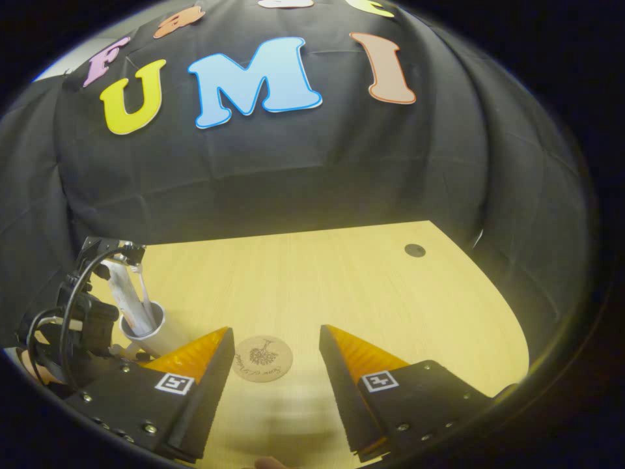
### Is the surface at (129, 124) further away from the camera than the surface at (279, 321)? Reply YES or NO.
YES

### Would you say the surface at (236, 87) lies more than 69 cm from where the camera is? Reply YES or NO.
NO

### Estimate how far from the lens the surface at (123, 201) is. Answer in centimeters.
51.7 cm

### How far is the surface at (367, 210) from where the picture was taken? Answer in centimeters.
59.8 cm

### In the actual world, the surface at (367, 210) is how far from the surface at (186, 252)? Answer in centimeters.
54.5 cm

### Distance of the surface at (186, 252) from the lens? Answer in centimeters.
51.8 cm

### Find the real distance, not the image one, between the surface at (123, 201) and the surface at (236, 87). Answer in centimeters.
59.4 cm

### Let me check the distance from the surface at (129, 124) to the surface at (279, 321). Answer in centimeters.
81.3 cm

